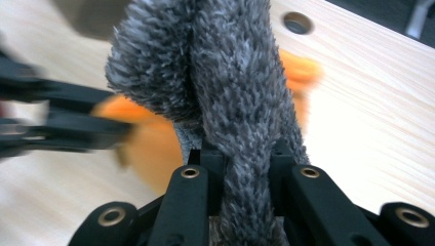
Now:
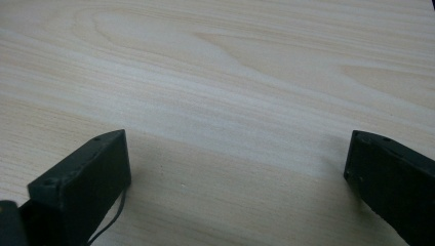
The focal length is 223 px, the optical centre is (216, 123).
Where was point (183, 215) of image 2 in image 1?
out of view
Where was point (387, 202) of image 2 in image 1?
on the gripper
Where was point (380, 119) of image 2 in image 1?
out of view
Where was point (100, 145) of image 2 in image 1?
on the gripper
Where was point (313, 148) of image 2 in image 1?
out of view
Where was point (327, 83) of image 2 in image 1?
out of view
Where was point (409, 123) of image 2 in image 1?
out of view
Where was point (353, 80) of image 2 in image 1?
out of view
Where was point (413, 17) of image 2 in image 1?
out of view
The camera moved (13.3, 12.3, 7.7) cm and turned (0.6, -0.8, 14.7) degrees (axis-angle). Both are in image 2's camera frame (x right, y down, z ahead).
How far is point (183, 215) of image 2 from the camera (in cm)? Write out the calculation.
Same point in image 1: out of view, so can't triangulate
Depth ≈ 9.0 cm
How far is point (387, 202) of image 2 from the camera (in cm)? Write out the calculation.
Same point in image 1: it moves with the camera, so can't triangulate
Depth ≈ 6.9 cm
